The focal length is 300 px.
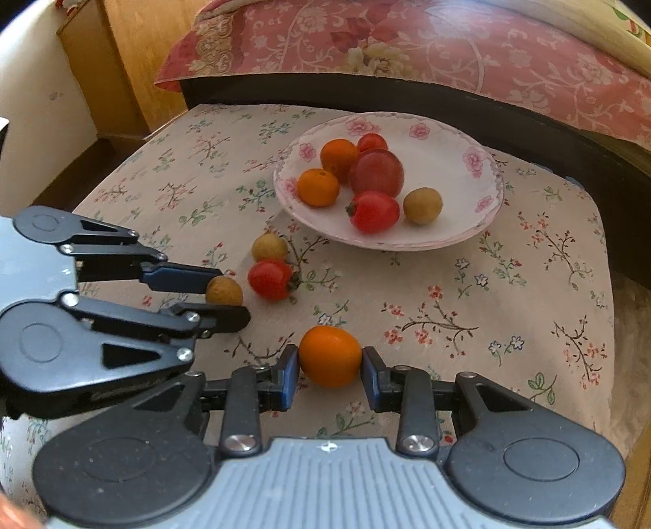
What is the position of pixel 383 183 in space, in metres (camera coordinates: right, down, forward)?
(0.039, -0.071, 0.205)

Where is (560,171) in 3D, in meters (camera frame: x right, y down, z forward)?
(0.258, -0.124, 0.248)

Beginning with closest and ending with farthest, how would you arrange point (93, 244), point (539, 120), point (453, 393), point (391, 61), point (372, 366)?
point (453, 393), point (372, 366), point (93, 244), point (539, 120), point (391, 61)

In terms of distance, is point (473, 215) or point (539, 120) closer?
point (473, 215)

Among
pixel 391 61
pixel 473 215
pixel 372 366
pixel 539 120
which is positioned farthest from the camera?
pixel 391 61

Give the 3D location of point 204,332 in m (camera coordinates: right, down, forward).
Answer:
(-0.065, 0.026, 0.148)

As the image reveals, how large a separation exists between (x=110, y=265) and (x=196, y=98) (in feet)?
1.396

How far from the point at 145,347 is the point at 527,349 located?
0.206 metres

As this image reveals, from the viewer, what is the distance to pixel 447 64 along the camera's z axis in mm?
237

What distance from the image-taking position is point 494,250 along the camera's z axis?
20.3 cm

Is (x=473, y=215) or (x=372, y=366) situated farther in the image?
(x=473, y=215)

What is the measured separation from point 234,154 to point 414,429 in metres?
0.330

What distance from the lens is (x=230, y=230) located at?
243 mm

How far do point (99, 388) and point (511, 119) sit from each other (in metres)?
0.380

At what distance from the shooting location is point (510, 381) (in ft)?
0.491

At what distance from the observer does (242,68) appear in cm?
33.9

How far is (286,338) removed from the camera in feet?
0.607

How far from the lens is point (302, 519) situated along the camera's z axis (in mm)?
38

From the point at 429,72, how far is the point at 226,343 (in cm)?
32.0

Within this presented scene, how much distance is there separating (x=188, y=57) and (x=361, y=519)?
21.46 inches

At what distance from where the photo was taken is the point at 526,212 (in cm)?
21.9

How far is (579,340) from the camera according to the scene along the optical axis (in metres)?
0.152

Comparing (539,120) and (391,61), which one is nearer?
(539,120)
